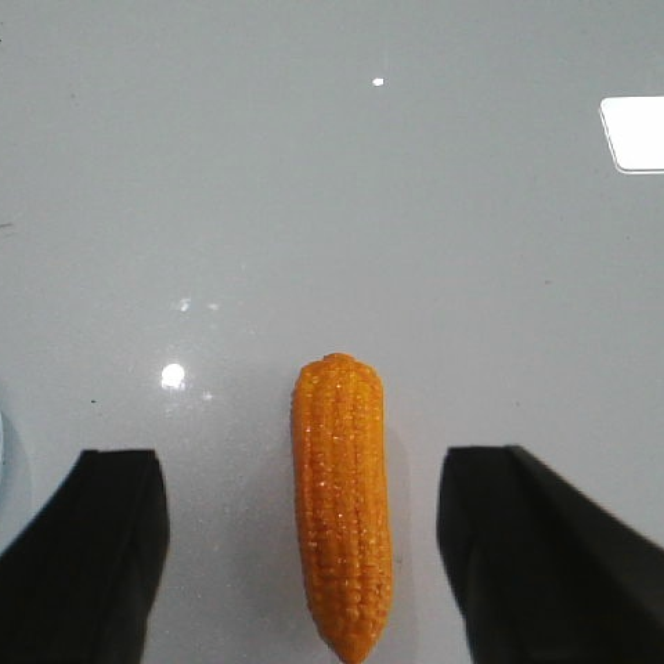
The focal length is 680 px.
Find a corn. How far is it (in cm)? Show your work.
Location: (342, 501)
Edge pixels: (295, 511), (389, 505)
Size in the image = sqrt((389 - 295)^2 + (511 - 505)^2) = 94 px
Real size: about 4.2 cm
Depth = focal length * real size / size in the image = 680 * 4.2 / 94 = 30.4 cm
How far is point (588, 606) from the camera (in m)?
0.076
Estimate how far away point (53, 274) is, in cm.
44.0
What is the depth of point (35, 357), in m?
0.404
